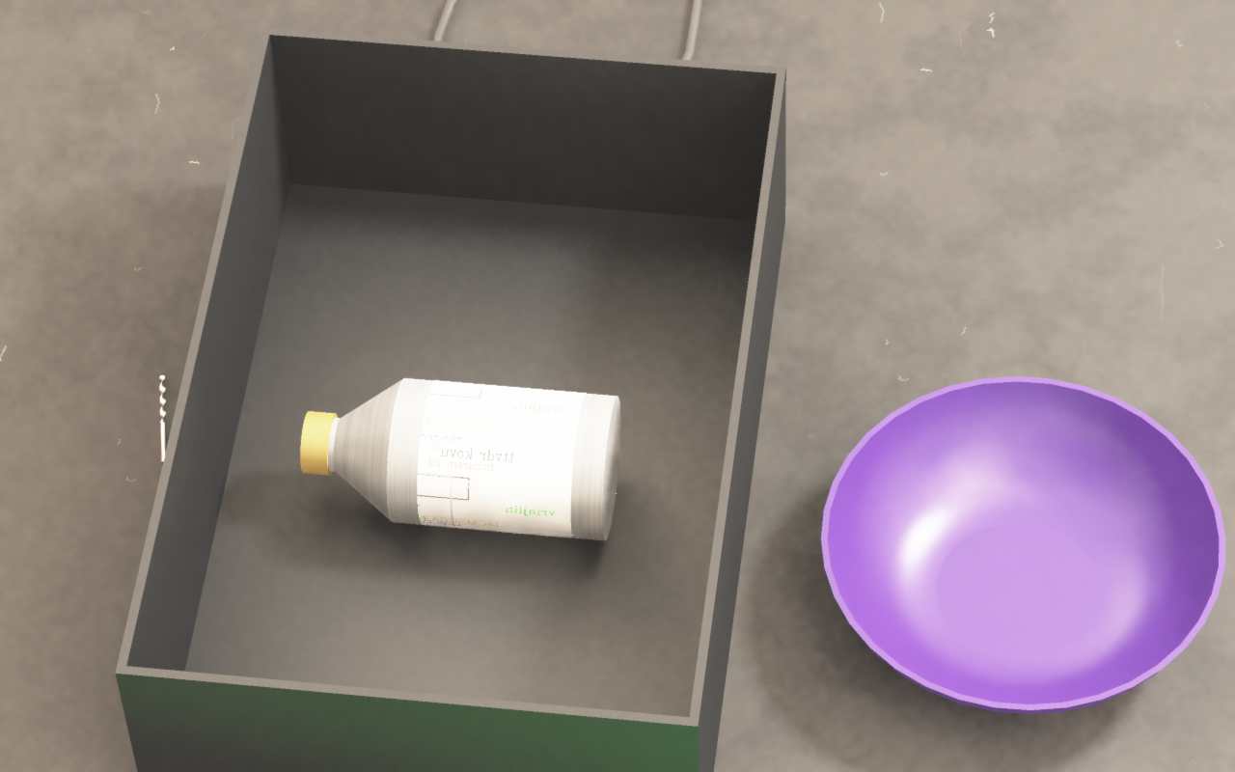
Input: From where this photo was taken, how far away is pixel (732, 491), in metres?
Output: ~2.00 m
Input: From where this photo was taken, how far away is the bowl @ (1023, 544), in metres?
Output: ~2.10 m
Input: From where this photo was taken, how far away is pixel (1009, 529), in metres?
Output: ~2.11 m
